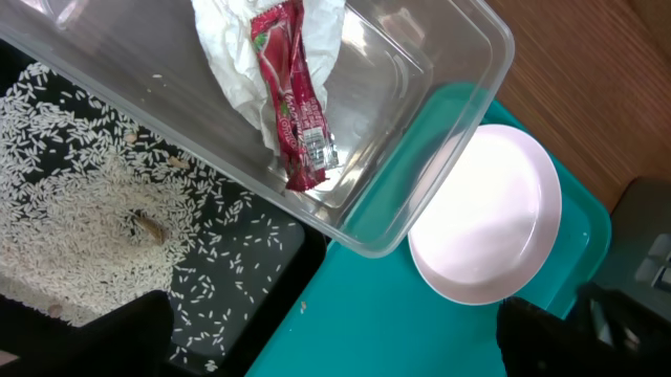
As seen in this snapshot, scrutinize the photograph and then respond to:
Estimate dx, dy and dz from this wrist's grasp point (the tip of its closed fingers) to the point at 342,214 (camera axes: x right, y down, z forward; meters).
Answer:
(0.005, -0.011, 0.216)

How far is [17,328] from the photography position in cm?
25.7

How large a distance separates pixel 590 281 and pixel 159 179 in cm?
48.1

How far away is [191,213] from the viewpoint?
0.283 metres

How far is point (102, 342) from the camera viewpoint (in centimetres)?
6.8

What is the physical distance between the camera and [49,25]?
240 millimetres

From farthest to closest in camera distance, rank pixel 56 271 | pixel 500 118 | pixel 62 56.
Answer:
pixel 500 118
pixel 56 271
pixel 62 56

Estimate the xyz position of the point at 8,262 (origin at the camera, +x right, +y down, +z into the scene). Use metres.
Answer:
(-0.245, 0.054, 0.251)

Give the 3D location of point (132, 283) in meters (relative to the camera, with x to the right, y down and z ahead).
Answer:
(-0.168, 0.077, 0.277)

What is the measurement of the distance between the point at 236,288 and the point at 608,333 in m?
0.318

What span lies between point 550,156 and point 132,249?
0.422m

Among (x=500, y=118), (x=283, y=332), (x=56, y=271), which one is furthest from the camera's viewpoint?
(x=500, y=118)

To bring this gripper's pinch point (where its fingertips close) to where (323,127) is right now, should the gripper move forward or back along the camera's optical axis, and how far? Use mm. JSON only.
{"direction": "forward", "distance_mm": 177}

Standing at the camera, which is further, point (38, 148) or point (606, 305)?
point (606, 305)

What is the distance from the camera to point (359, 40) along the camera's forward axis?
302 millimetres

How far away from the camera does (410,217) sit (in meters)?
0.225

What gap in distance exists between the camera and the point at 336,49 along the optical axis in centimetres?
28.5

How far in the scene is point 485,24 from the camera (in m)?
0.230

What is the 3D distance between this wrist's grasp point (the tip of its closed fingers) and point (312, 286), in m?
0.236

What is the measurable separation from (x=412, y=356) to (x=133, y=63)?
37.9cm

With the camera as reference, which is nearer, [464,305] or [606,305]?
[606,305]

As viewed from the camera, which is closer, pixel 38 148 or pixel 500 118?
pixel 38 148

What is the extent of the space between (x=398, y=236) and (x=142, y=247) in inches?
8.13

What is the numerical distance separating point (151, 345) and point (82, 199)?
0.758ft

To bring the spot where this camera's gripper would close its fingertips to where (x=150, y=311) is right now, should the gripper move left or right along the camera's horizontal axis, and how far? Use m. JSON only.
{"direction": "left", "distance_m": 0.046}

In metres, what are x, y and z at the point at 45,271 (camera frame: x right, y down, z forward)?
(-0.224, 0.063, 0.258)

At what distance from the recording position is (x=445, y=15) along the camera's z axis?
246 mm
